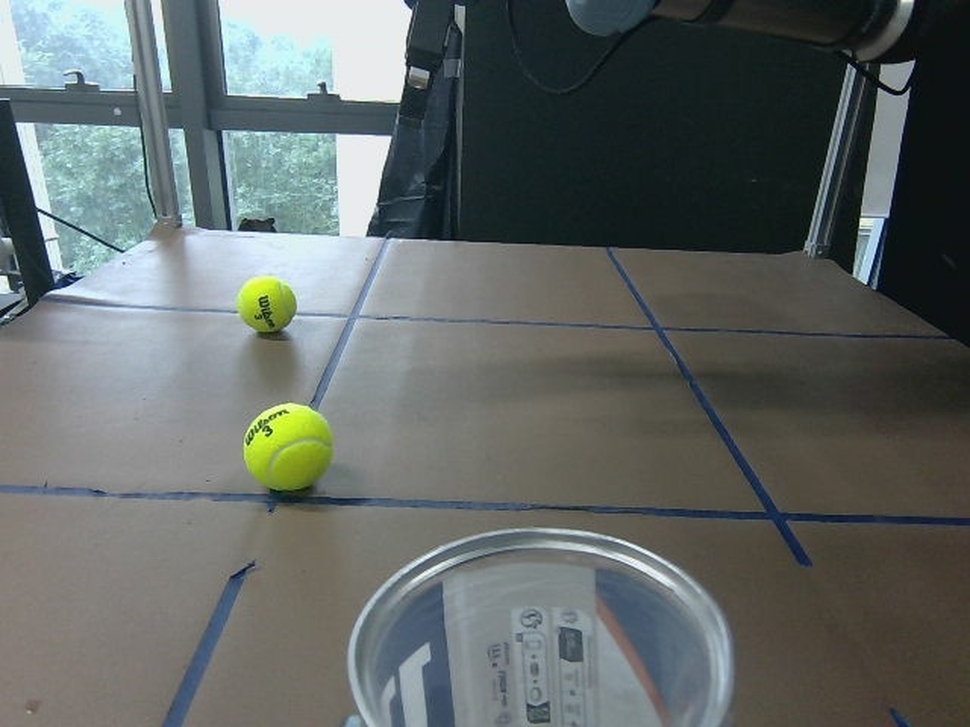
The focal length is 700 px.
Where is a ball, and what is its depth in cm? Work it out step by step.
Pixel: (288, 446)
Edges: (244, 446), (332, 446)
Size in pixels = 332 - 244 = 88 px
Physical size ≈ 6.5 cm
Distance from the camera = focal length × physical size / size in pixels = 700 × 6.5 / 88 = 51.7 cm
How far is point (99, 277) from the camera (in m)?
1.004
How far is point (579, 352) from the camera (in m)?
0.845
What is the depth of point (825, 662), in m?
0.426
